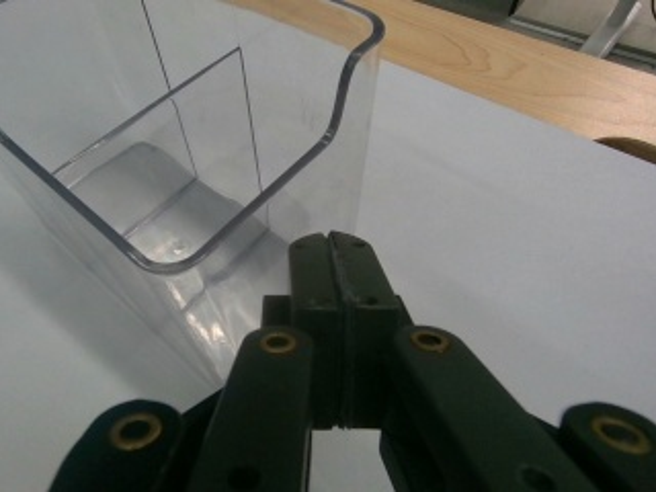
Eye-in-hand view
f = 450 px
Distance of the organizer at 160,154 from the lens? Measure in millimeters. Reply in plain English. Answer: Seen from the camera, the organizer at 160,154 lies at a depth of 201 millimeters.
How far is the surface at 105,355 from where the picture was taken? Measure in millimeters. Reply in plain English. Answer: From the lens, the surface at 105,355 is about 148 millimeters away.
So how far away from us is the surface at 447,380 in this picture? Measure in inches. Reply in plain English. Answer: Along the camera's viewing axis, the surface at 447,380 is 2.5 inches out.
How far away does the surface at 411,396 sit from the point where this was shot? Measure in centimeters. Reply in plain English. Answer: The range from the camera to the surface at 411,396 is 6.5 centimeters.
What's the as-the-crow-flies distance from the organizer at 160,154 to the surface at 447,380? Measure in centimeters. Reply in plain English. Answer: Going straight from the organizer at 160,154 to the surface at 447,380 covers 17.7 centimeters.
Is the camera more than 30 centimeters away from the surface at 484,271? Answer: No.
